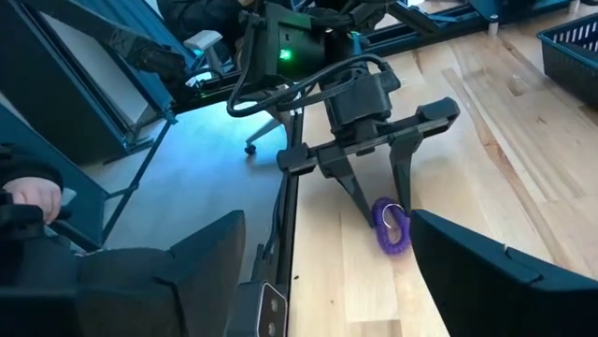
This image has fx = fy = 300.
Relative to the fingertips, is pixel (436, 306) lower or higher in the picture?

Pixel (436, 306) is lower in the picture.

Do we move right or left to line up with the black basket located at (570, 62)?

Right, no doubt.

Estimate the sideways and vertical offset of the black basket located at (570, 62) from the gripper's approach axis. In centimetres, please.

The in-plane displacement from the gripper axis to the black basket located at (570, 62) amounts to 26.5 cm to the right and 4.9 cm up.

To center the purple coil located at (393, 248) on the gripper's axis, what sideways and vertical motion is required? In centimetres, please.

To line the gripper up with the purple coil located at (393, 248) in its own frame, it should move 7.0 cm to the right and 11.1 cm down.

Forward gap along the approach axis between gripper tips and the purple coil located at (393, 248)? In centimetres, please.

13.8 cm ahead.

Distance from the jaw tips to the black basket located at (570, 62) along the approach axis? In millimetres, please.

That'd be 236 mm.

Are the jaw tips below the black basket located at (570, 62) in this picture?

Yes.

